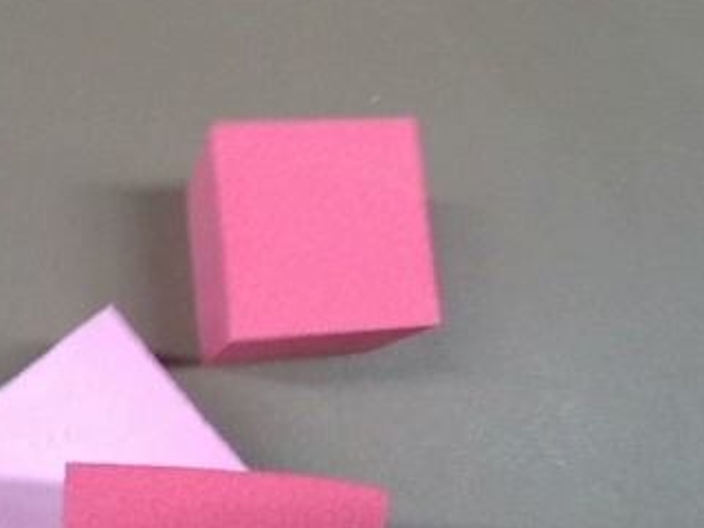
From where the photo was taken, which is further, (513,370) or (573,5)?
(573,5)

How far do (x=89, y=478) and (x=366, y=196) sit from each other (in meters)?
0.12

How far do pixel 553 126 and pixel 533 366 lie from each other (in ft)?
0.30

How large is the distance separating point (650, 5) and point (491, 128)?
91 millimetres

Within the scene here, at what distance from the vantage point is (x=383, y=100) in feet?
1.06

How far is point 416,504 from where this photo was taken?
289 mm

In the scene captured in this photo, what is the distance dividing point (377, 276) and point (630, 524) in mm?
147

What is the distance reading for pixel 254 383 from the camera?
283mm

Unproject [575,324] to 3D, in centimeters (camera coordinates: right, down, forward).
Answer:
(8.1, 2.3, 32.2)

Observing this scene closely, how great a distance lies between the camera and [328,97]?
0.32 m

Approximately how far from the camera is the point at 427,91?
32.8 cm

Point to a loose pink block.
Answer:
[73, 454]

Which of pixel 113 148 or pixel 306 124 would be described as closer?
pixel 306 124

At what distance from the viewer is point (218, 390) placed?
279 millimetres

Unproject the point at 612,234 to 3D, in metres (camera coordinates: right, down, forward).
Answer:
(0.097, -0.010, 0.336)

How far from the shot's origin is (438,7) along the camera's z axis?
13.31 inches

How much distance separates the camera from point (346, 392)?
0.29 m

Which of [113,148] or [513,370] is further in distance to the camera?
[513,370]
